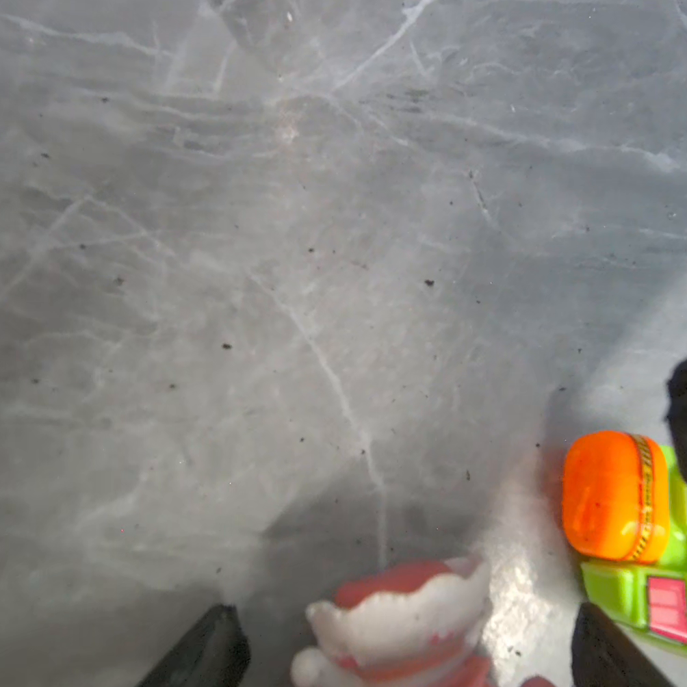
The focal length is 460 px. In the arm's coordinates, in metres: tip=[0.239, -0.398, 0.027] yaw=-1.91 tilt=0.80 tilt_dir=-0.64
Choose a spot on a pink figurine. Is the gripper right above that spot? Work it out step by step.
Pink figurine: at (425, 677)
Spot straight below the gripper: (400, 635)
Error right in the picture ≈ 0.001 m
Error up in the picture ≈ -0.004 m
Picture right, in the arm's axes = (cos(yaw), sin(yaw)) = (cos(-1.91), sin(-1.91)) = (-0.333, -0.943)
Picture up, in the arm's axes = (-sin(yaw), cos(yaw)) = (0.943, -0.333)
Move = error right × picture right + error up × picture up = 0.001 × (-0.333, -0.943) + (-0.004) × (0.943, -0.333) = (-0.004, 0.000) m
Target = tip + move = (0.239, -0.398) + (-0.004, 0.000) = (0.235, -0.398) m
Length of the move = √((-0.004)² + 0.000²) = 0.004 m
Lined up (within 0.02 m)? 0.004 < 0.02, so yes
